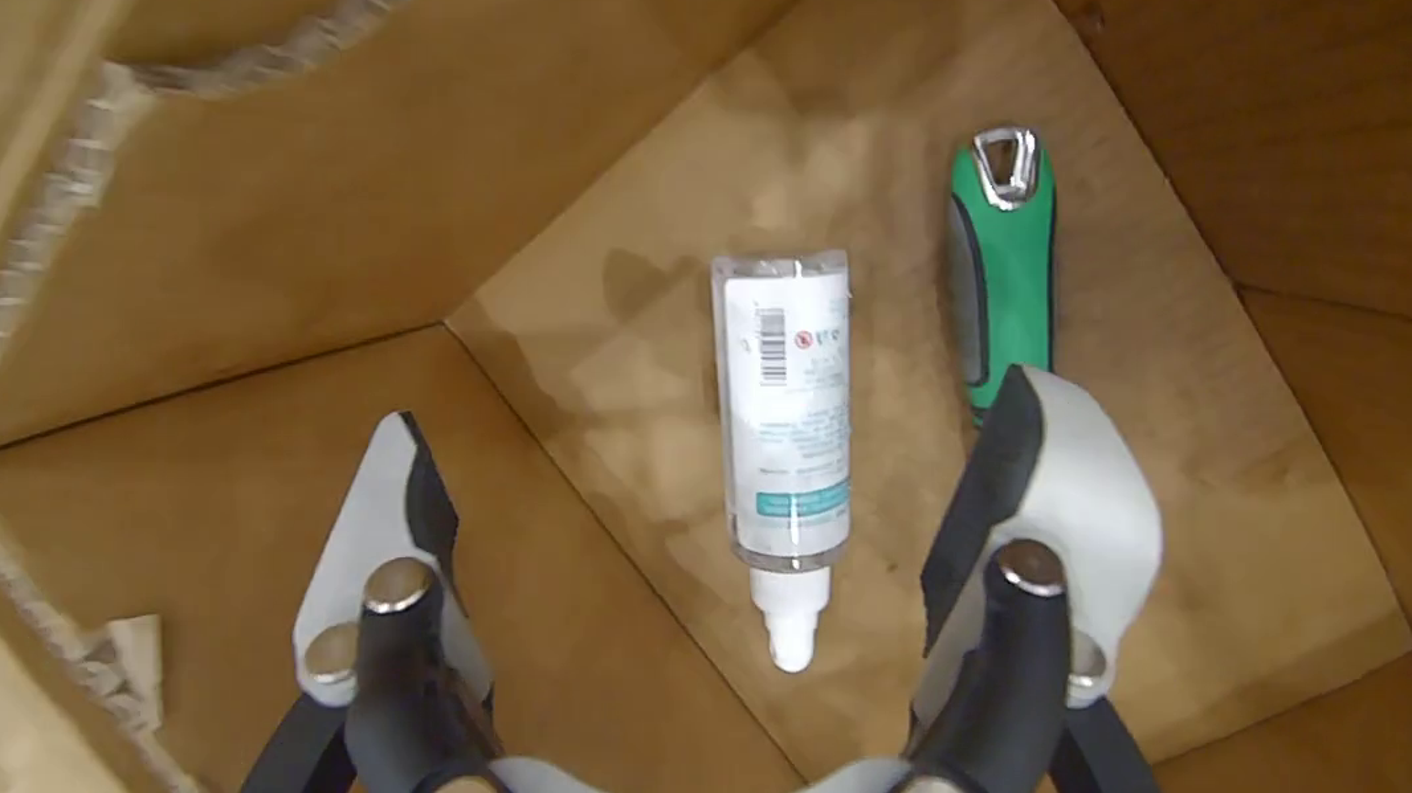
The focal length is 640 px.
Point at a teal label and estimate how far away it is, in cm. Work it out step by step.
Position in the image: (770, 505)
Edge pixels: (756, 509), (848, 495)
Apparent size = √((848 − 756)² + (509 − 495)²) = 93 px
True size ≈ 2.9 cm
Distance from the camera = focal length × true size ÷ apparent size = 640 × 2.9 ÷ 93 = 20.0 cm
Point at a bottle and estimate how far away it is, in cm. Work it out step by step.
Position in the image: (782, 315)
Edge pixels: (725, 462), (848, 461)
Apparent size = √((848 − 725)² + (462 − 461)²) = 123 px
True size ≈ 3.8 cm
Distance from the camera = focal length × true size ÷ apparent size = 640 × 3.8 ÷ 123 = 19.8 cm
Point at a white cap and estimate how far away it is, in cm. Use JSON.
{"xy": [787, 596], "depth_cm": 20.7}
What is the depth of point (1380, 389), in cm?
15.1
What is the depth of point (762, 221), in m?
0.22
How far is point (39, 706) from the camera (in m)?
0.11
